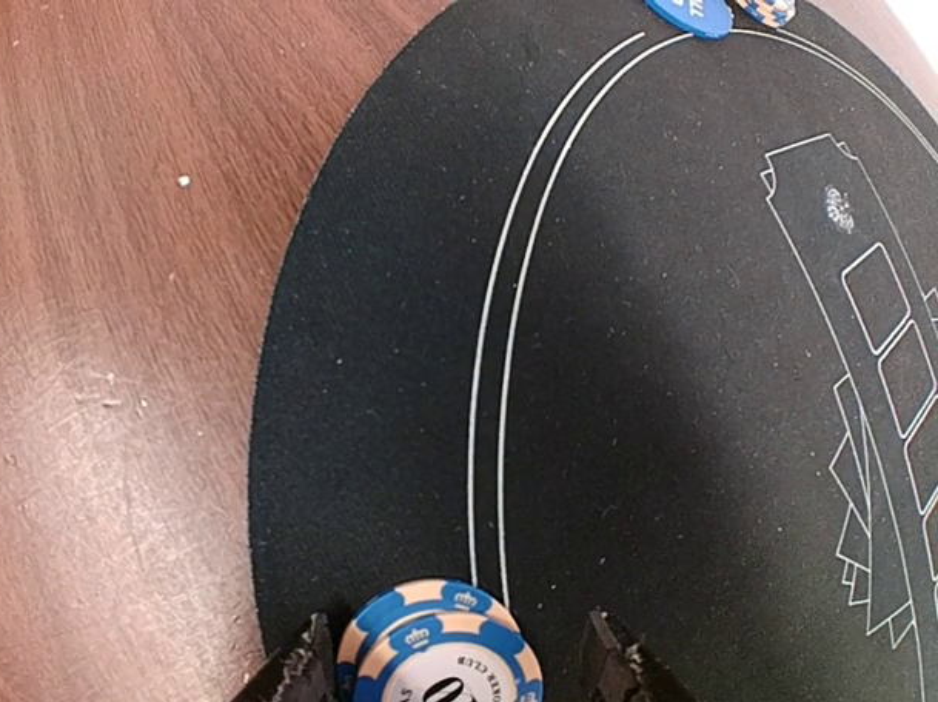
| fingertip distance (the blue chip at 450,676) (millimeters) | 10 |
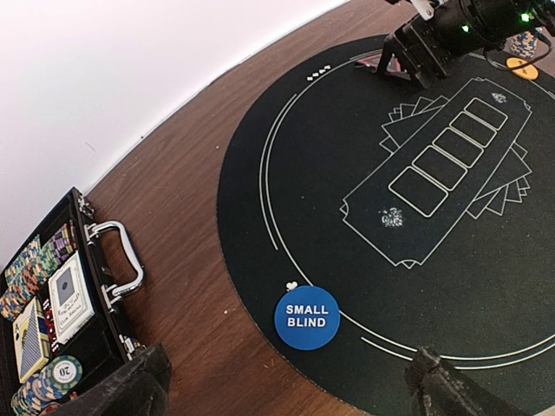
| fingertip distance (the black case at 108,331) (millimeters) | 194 |
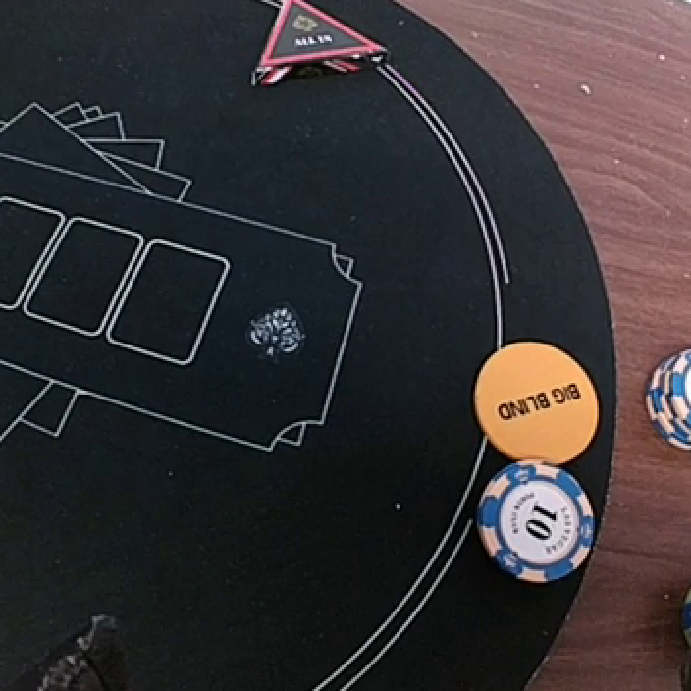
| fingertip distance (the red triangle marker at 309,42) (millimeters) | 283 |
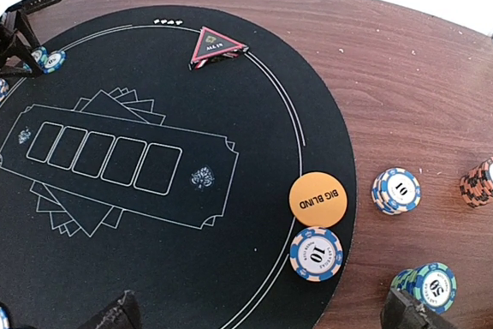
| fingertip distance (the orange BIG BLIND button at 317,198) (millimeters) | 150 |
